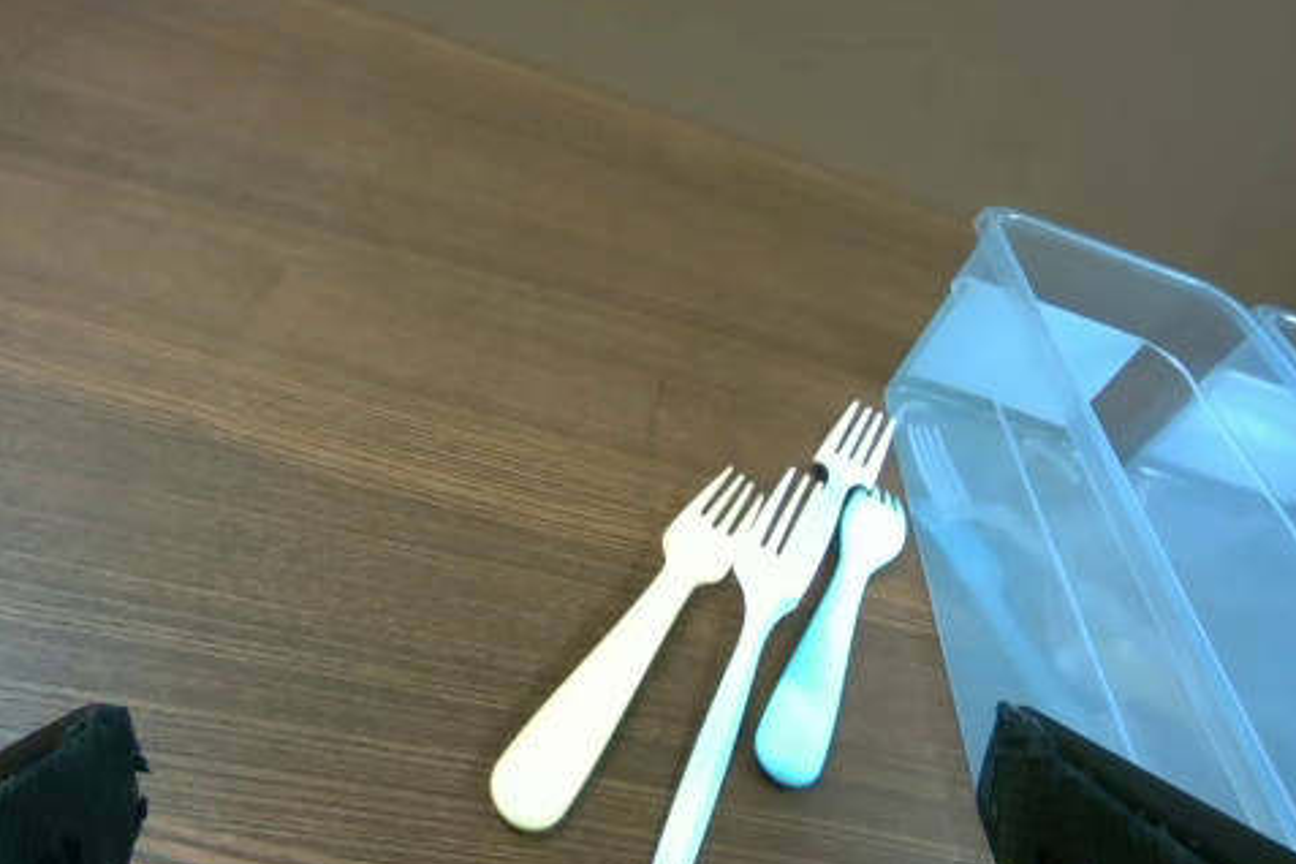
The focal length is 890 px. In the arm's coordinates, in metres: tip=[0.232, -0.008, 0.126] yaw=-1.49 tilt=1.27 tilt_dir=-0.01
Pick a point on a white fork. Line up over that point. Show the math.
White fork: at (552, 751)
Going straight down, the gripper lands: below the picture
Offset right in the picture: about 0.041 m
Offset up in the picture: about 0.068 m
Picture right, in the arm's axes = (cos(yaw), sin(yaw)) = (cos(-1.49), sin(-1.49)) = (0.081, -0.997)
Picture up, in the arm's axes = (-sin(yaw), cos(yaw)) = (0.997, 0.081)
Move = offset right * picture right + offset up * picture up = 0.041 * (0.081, -0.997) + 0.068 * (0.997, 0.081) = (0.071, -0.035) m
Goal = tip + move = (0.232, -0.008) + (0.071, -0.035) = (0.303, -0.043) m
Length of the move = sqrt(0.071^2 + (-0.035)^2) = 0.079 m
Lined up before moving (within 0.02 m)? 0.079 >= 0.02, so no
